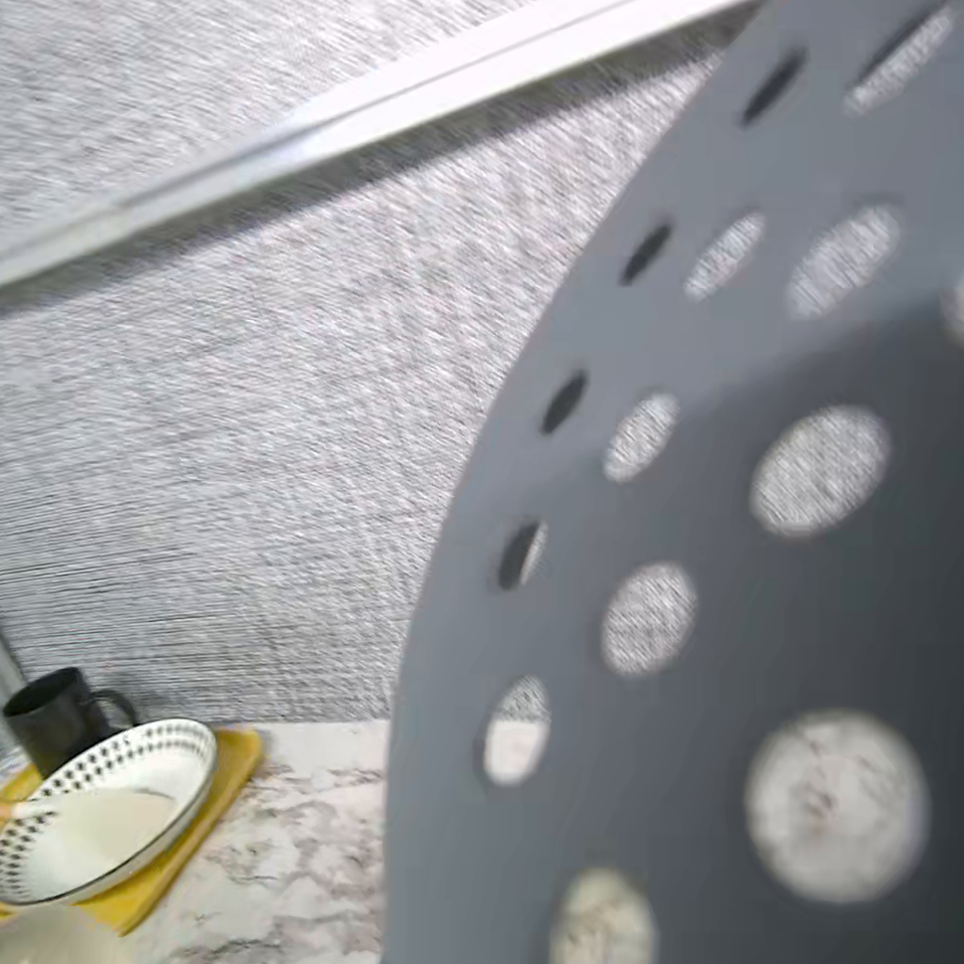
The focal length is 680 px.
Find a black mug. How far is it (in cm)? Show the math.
Location: (54, 713)
Edge pixels: (46, 674), (89, 748)
Apparent span = √((89 - 46)² + (748 - 674)²) = 86 px
Real span ≈ 9.8 cm
Depth = focal length · real span / apparent span = 680 · 9.8 / 86 = 77.5 cm
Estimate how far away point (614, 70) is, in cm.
40.8
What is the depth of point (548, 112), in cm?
43.2
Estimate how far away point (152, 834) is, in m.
0.624
